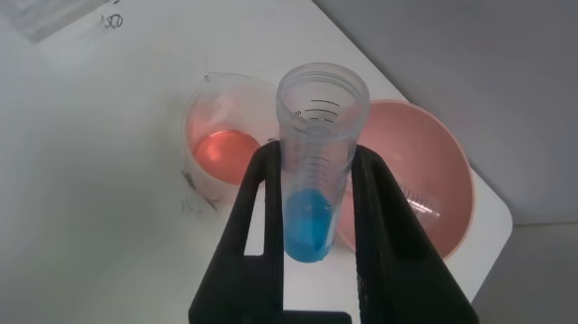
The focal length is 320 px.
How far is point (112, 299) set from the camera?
0.257 m

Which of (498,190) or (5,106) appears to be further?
(498,190)

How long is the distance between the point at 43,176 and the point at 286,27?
0.279m

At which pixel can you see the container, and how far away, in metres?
(221, 151), 0.308 metres

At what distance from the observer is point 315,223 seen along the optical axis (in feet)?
0.449

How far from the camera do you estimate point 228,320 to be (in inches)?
2.60

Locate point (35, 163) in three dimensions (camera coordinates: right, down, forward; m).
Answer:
(-0.211, 0.002, 0.265)

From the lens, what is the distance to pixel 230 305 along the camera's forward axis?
6.9 centimetres

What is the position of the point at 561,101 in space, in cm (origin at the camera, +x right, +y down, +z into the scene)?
(23.3, -5.2, 27.4)

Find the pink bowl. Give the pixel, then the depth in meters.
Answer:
(425, 158), 0.319 meters

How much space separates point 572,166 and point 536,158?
29 mm

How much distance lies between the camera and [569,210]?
339 mm

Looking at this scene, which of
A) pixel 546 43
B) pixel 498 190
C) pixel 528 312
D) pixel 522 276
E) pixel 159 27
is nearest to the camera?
pixel 546 43

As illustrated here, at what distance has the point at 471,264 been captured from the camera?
0.359 metres

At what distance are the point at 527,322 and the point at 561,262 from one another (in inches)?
8.22

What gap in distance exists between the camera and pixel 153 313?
0.262 meters

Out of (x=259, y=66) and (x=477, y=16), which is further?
(x=259, y=66)

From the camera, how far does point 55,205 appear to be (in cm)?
26.2
